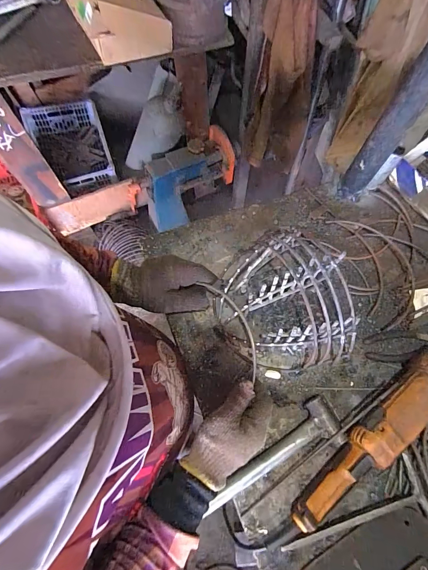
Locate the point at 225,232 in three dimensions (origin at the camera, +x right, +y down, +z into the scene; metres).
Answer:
(0.024, -0.095, 0.583)

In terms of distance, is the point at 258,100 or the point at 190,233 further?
the point at 258,100

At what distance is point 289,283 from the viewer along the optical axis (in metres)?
0.44

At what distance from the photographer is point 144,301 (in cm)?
47.1

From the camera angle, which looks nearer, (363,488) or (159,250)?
(363,488)

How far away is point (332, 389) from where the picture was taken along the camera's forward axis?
1.588 feet

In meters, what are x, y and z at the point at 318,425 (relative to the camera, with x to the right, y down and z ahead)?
(0.157, 0.211, 0.443)

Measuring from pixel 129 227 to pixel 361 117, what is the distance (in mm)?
1043

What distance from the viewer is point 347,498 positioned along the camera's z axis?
425 mm

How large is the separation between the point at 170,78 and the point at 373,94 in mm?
798

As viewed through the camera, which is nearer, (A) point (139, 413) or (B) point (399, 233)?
(A) point (139, 413)

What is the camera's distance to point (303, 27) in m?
0.82

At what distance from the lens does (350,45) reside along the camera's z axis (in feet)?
3.12

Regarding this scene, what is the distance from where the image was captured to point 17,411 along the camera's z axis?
0.665 ft

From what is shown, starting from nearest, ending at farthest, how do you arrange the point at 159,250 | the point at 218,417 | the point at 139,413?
1. the point at 139,413
2. the point at 218,417
3. the point at 159,250

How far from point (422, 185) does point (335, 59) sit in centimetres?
70.0

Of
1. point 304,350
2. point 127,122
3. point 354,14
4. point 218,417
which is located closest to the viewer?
point 218,417

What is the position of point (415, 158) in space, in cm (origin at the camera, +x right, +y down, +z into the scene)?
(45.0, -27.9, 66.6)

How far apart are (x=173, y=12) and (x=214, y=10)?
121 millimetres

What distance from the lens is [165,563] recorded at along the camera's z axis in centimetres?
32.1

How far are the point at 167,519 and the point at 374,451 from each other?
27.6cm

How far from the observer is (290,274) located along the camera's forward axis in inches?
17.25
